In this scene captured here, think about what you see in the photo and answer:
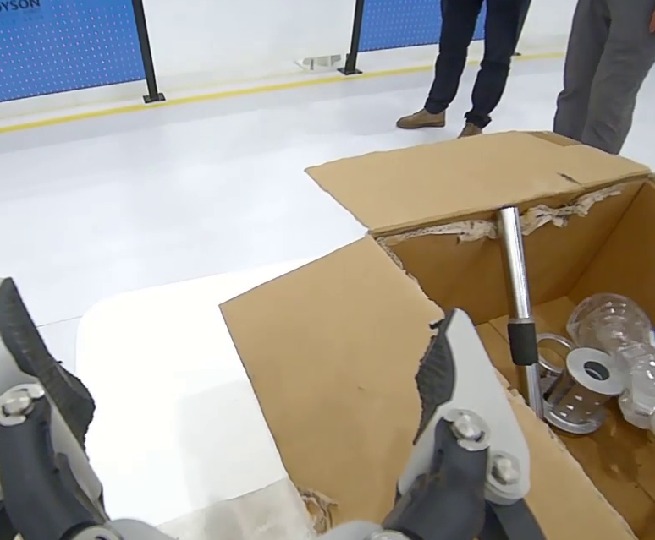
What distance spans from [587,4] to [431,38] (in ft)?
6.068

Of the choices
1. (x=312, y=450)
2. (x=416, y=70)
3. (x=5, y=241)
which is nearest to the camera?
(x=312, y=450)

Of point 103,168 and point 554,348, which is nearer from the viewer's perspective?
point 554,348

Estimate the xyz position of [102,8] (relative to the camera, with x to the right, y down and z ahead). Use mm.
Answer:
(-1284, -1543, 2185)

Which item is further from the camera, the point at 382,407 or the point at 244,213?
the point at 244,213

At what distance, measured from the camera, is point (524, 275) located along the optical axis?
348 millimetres

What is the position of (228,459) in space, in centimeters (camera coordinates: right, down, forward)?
(-8.4, 16.6, 33.8)

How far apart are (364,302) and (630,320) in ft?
0.976

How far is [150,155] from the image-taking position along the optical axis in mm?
2012

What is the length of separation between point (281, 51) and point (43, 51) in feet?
5.014

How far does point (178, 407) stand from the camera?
14.29 inches

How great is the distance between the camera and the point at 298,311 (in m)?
0.239

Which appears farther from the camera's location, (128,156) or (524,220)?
(128,156)

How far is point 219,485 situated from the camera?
321 millimetres

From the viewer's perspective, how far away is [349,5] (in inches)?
113.83

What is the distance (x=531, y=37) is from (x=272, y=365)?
4.490 metres

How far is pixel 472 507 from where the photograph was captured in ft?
0.272

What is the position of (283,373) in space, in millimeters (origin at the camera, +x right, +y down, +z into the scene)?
(-22, 54, 212)

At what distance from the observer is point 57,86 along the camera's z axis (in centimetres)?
230.2

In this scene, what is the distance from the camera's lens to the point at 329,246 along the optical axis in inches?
63.75

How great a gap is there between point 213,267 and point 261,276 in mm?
1013

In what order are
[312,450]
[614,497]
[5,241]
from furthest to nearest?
[5,241] → [614,497] → [312,450]

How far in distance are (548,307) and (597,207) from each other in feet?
0.428
